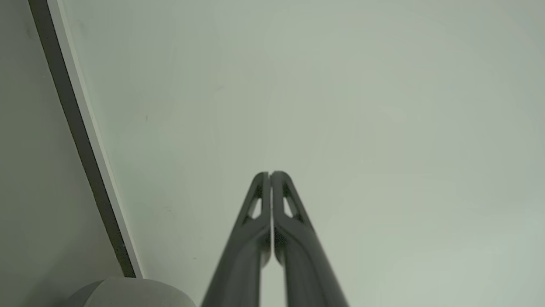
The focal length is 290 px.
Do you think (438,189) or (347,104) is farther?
(438,189)

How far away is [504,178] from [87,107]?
1.045 meters

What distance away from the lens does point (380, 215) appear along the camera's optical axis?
796mm

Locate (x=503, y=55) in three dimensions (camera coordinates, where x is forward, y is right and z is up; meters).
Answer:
(0.591, 0.485, 0.206)

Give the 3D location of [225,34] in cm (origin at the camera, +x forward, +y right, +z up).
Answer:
(57.7, -9.4, 24.2)

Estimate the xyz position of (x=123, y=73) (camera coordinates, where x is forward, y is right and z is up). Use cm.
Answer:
(61.5, -32.7, 17.5)

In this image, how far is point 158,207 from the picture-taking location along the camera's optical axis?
79.4cm

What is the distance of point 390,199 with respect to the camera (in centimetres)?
77.1

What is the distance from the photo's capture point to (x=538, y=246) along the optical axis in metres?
0.840

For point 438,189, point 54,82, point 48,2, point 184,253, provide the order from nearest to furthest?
point 48,2
point 54,82
point 438,189
point 184,253

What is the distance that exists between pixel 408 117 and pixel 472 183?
0.275m

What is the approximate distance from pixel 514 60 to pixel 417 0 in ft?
0.839

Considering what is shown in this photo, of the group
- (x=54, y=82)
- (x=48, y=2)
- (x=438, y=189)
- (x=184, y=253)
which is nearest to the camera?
(x=48, y=2)

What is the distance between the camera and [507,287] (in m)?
0.935

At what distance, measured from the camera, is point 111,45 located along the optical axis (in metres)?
0.586

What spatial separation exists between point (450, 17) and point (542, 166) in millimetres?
474

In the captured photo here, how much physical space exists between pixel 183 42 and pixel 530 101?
77.7 centimetres

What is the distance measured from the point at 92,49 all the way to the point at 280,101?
41.8cm

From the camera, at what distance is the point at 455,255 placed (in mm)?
864

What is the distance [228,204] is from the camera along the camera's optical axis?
30.92 inches

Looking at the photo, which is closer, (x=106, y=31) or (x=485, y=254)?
(x=106, y=31)

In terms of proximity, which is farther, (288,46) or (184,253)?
(184,253)

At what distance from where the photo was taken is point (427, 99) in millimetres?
641
